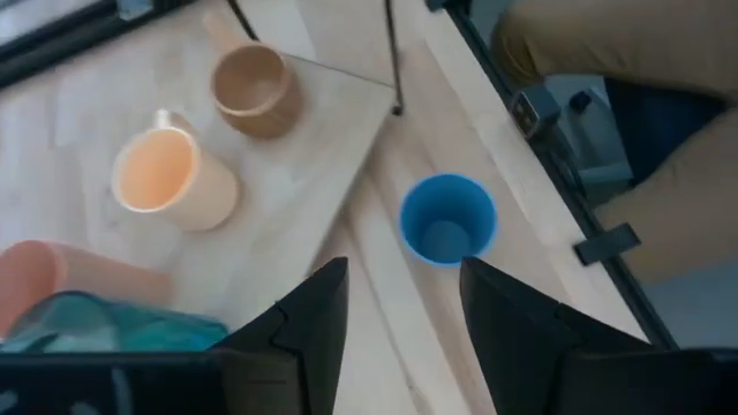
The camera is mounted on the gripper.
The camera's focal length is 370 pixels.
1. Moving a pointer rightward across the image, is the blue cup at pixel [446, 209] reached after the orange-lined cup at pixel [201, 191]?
Yes.
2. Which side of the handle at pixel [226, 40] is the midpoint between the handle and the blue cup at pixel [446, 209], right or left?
Right.
